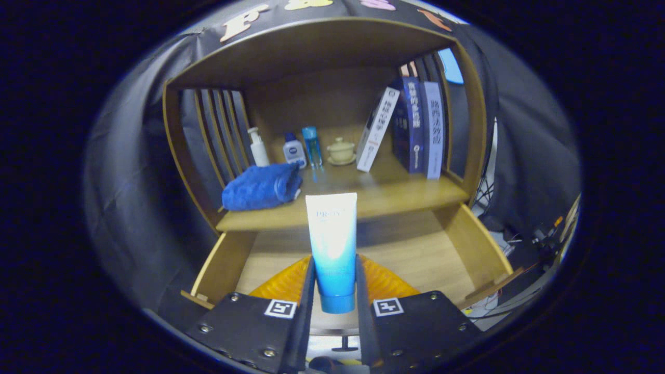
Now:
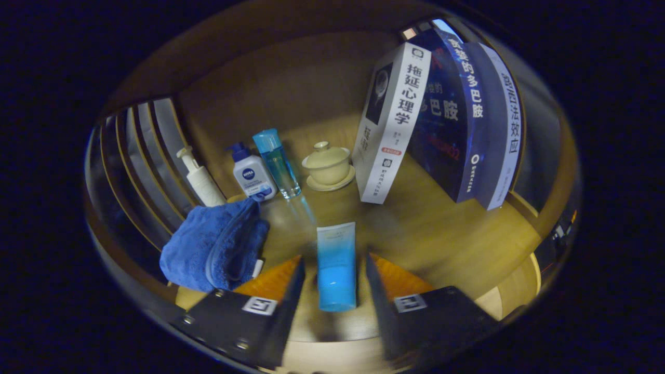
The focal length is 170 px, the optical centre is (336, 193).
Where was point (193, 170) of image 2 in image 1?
[257, 142]
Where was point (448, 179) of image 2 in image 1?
[406, 161]
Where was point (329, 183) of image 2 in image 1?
[340, 160]
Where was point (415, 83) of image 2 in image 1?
[387, 110]
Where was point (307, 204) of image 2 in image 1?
[325, 172]
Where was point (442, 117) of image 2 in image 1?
[403, 127]
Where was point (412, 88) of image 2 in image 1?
[385, 113]
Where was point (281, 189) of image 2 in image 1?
[311, 163]
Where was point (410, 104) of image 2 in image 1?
[383, 120]
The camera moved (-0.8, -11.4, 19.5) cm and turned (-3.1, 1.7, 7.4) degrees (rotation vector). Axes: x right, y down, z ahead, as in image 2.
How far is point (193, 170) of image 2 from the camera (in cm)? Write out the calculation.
Match in image 1: (257, 142)
Lens distortion: too large to triangulate
Depth ≈ 22.0 cm
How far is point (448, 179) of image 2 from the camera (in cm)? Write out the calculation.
Match in image 1: (406, 161)
Lens distortion: too large to triangulate
Depth ≈ 20.6 cm
